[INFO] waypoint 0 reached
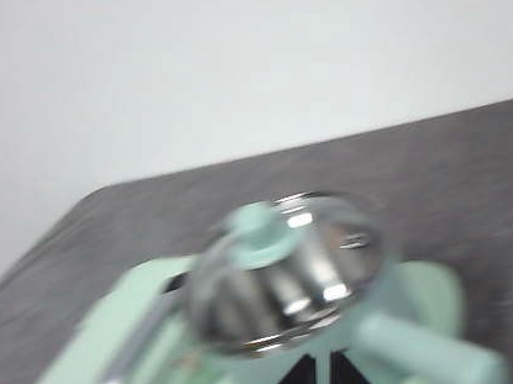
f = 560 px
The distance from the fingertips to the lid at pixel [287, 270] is 9.4 inches.
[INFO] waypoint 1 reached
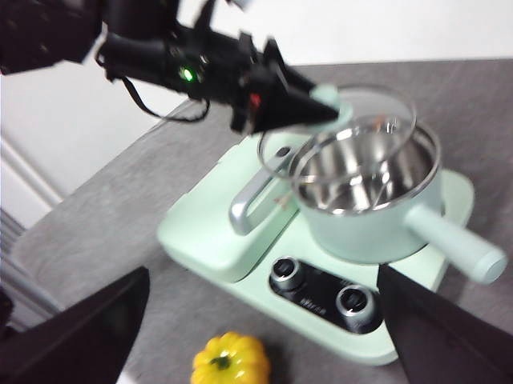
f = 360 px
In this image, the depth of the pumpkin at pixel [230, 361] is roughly 14.5 inches.
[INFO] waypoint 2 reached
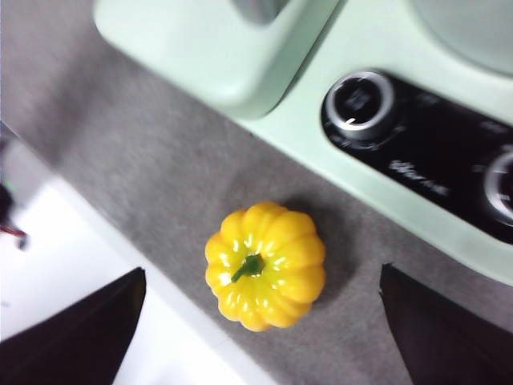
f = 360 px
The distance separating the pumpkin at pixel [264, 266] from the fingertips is 4.0 inches.
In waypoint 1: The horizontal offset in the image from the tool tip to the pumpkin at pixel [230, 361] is 1.3 inches to the left.
